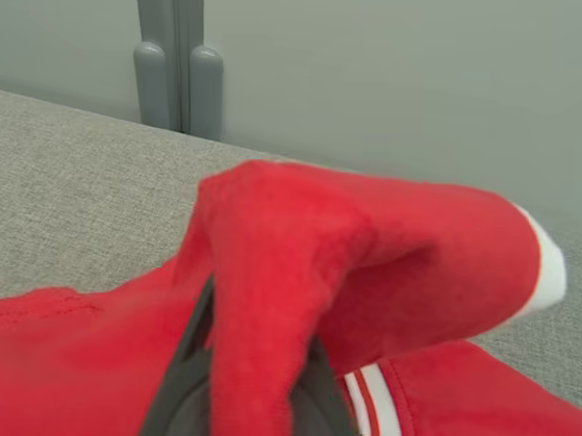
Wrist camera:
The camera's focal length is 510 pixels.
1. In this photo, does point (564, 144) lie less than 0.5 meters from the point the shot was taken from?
no
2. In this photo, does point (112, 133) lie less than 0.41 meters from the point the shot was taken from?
yes
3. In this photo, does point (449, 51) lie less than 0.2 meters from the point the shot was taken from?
no
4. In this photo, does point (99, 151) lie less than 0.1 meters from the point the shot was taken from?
no
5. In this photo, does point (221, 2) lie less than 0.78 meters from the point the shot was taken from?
yes
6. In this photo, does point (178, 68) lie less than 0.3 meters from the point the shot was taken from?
no
